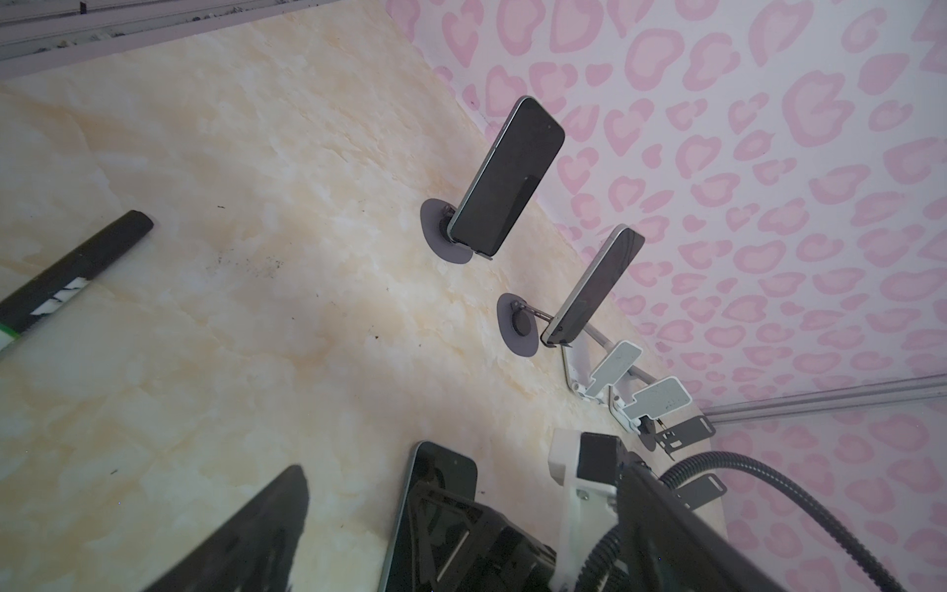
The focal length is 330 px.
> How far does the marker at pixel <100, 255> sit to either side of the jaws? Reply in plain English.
202 millimetres left, approximately.
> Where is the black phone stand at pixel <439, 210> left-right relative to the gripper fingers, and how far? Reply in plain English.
29 millimetres left, more or less.
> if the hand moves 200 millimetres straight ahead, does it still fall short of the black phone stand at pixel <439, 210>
yes
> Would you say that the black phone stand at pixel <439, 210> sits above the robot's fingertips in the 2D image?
Yes.
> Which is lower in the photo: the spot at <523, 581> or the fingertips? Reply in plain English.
The spot at <523, 581> is lower in the photo.
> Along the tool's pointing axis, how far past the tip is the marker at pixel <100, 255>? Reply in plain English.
It's 111 millimetres.
